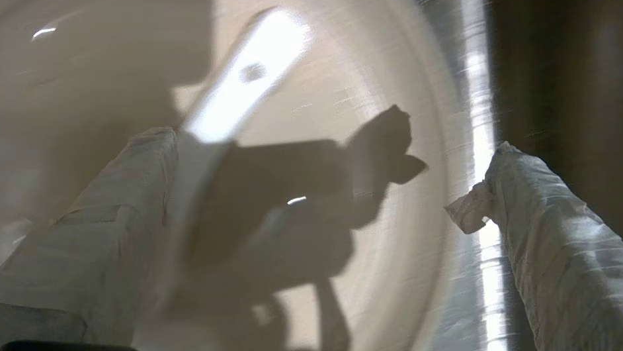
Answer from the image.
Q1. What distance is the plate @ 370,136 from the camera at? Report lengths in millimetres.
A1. 184

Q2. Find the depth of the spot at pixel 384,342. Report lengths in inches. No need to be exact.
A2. 8

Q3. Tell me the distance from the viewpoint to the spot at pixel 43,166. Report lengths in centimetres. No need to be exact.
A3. 13

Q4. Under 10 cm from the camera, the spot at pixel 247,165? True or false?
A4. false

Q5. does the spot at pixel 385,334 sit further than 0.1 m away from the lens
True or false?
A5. true

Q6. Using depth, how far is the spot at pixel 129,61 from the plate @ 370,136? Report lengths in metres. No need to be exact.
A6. 0.10

